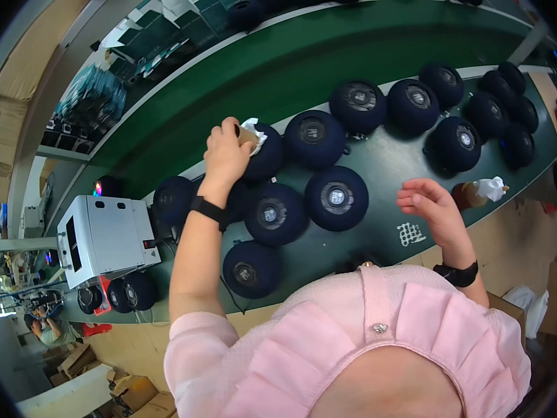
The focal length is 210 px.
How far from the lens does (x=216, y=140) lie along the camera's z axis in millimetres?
346

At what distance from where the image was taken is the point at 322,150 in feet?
1.356

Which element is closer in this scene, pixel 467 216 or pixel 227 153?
pixel 227 153

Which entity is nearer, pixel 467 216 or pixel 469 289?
pixel 469 289

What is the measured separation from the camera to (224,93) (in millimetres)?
577

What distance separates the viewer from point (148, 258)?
21.46 inches

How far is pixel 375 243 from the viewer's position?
18.09 inches

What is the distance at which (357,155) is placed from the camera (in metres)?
0.475

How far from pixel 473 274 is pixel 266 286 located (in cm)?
41.1

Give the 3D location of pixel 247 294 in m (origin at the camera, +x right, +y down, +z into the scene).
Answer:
(-0.069, 0.190, 0.447)

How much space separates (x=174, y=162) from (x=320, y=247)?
545 millimetres

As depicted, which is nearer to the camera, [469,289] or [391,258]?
[469,289]

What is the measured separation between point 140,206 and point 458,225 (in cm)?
78.9

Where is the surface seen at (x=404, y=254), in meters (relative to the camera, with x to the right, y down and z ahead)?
(0.303, 0.109, 0.441)

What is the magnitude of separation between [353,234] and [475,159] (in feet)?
1.248

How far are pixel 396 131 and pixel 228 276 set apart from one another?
1.741 feet

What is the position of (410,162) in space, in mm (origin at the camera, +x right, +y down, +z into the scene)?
(324, -116, 445)

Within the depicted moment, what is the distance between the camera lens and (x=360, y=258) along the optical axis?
0.391 meters

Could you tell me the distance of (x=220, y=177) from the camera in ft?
1.034

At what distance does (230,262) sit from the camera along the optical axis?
45.3 cm

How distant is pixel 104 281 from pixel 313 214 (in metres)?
0.844
